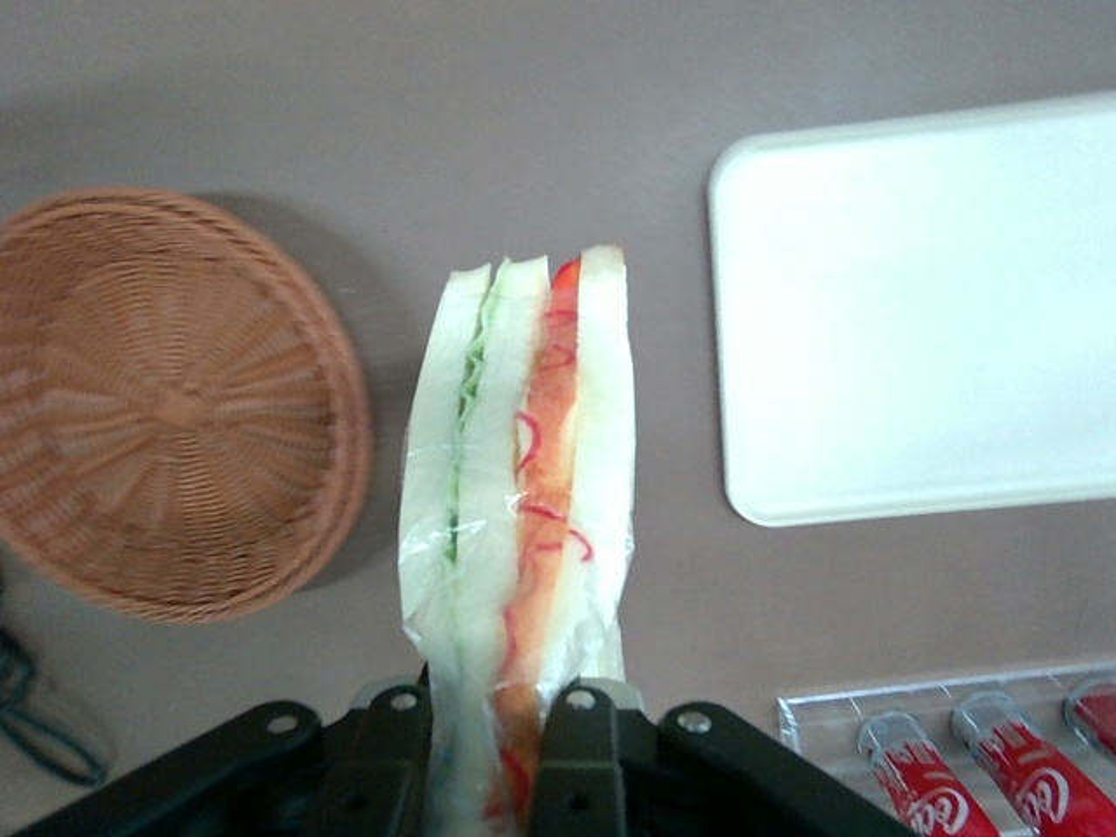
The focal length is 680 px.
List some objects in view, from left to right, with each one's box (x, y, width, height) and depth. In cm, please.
brown wicker basket: [0, 188, 371, 435], 48.7 cm
white tray: [710, 96, 406, 431], 46.0 cm
clear plastic tray: [778, 663, 338, 174], 54.2 cm
red Coca-Cola can: [858, 711, 141, 126], 47.7 cm
red Coca-Cola can: [952, 691, 164, 146], 46.6 cm

